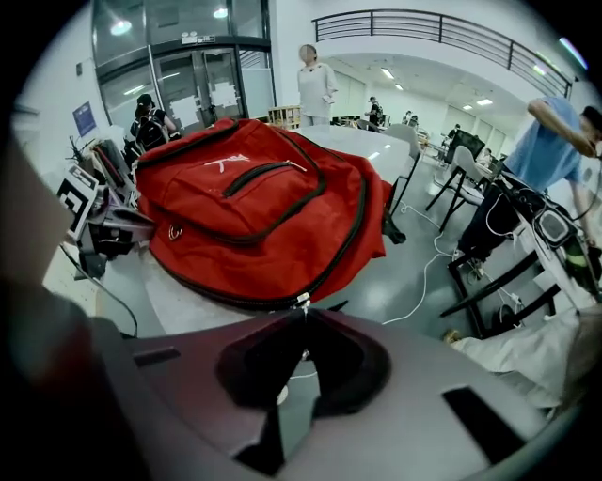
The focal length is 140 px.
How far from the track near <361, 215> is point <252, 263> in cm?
Looks like 12.2cm.
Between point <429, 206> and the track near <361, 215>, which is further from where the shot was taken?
I think point <429, 206>.
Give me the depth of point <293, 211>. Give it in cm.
17.2cm from the camera.
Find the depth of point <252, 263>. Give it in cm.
12.2cm.
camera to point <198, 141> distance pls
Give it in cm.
It's roughly 16.8cm from the lens.
